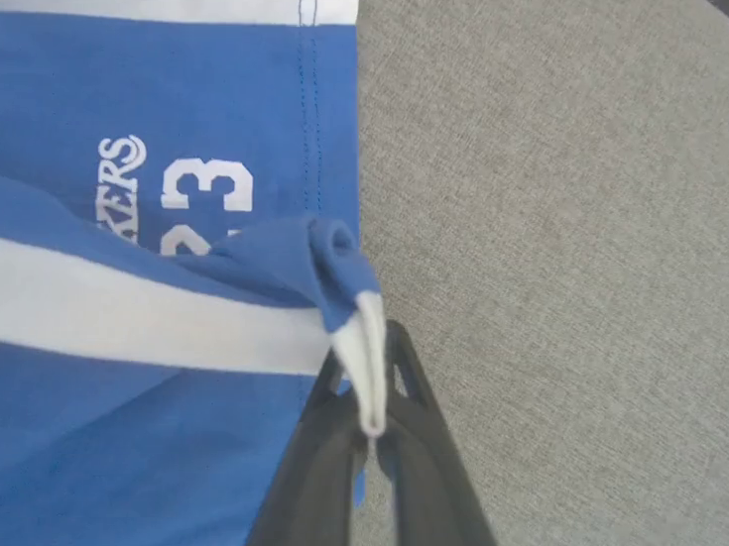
**Question:** Compute the depth of the surface at (201, 446) in camera coordinates. In m, please.
**Answer:** 0.142

**Question:** What depth does the camera see the surface at (400, 196) at? In m, please.
**Answer:** 0.180

**Question:** Tell me the distance from the viewpoint to the surface at (502, 316). In m, please.
**Answer:** 0.181

**Question:** Out of the surface at (721, 247) and the surface at (259, 308), which is closer in?
**Answer:** surface at (259, 308)

**Question:** So how far away from us is the surface at (39, 524) in this picture? In m, please.
**Answer:** 0.140

